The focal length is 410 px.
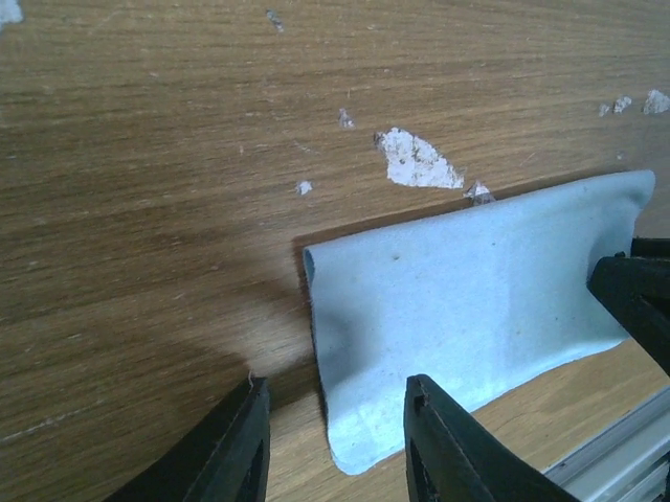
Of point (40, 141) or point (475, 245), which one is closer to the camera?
point (40, 141)

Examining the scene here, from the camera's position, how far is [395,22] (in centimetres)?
9.2

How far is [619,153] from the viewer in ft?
0.471

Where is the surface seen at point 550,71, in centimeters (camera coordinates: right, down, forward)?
(6.3, -5.4, 11.9)

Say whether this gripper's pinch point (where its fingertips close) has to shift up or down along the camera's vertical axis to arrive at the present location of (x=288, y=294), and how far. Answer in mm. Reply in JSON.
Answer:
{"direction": "up", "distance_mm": 25}

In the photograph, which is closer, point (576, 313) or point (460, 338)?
point (460, 338)

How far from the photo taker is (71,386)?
7.7cm

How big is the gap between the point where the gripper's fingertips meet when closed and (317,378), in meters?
0.010

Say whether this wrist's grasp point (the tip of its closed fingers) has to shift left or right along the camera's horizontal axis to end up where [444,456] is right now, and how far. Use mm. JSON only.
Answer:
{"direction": "right", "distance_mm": 18}

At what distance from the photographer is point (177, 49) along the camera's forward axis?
0.073 meters

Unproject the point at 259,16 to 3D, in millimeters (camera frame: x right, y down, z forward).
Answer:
(-14, -46, 78)

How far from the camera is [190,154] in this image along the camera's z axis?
0.256 feet

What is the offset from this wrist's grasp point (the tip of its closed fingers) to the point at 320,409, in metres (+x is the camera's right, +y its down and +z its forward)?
(-0.004, 0.006, 0.011)

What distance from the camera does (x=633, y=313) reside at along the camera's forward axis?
5.45 inches

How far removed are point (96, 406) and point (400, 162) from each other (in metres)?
0.085

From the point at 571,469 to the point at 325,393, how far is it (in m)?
0.173

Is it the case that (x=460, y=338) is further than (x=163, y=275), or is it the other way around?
(x=460, y=338)

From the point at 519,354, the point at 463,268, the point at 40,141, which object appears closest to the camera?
the point at 40,141

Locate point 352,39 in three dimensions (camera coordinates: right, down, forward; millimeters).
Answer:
(4, -47, 88)

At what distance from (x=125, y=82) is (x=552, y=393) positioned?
6.76 inches

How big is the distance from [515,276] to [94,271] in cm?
11.6

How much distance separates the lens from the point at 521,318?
136mm

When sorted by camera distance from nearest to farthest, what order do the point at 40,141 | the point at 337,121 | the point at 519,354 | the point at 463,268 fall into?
1. the point at 40,141
2. the point at 337,121
3. the point at 463,268
4. the point at 519,354

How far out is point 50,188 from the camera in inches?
2.71

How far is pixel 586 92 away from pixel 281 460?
14.2 centimetres

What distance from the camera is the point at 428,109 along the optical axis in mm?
101

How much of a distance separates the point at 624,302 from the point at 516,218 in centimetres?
5.5
